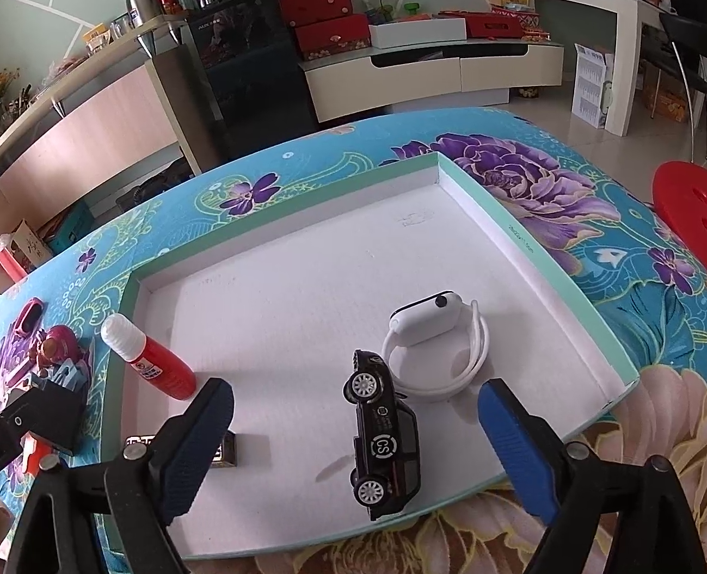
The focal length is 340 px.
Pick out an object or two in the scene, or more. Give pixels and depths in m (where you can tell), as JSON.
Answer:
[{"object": "shallow white tray", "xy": [546, 266], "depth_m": 0.175}, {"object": "white smartwatch", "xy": [437, 339], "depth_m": 0.186}, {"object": "gold patterned bar", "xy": [225, 454]}, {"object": "black toy car", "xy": [385, 437], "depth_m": 0.127}, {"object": "red glue bottle", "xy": [151, 358], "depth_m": 0.161}]

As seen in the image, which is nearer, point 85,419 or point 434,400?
point 434,400

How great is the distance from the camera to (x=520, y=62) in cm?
116.9

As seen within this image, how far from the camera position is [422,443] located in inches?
5.95

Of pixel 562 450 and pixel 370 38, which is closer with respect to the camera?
pixel 562 450

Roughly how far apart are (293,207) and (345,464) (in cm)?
19.6

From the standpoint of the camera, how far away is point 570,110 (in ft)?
4.256

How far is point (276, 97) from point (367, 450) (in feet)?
4.119

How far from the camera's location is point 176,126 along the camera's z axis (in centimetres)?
80.6

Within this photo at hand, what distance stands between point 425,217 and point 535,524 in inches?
8.80

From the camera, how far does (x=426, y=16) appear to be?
1.042 m

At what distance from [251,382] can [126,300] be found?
144 mm

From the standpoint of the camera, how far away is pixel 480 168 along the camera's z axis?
28.4cm

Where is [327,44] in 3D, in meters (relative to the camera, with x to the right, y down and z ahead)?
(-0.109, -1.014, 1.122)

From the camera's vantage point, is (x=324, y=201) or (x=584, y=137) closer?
(x=324, y=201)

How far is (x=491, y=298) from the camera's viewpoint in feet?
0.643

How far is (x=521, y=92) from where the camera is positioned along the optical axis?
138.4 cm

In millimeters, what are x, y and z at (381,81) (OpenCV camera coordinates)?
(110, -817, 1141)
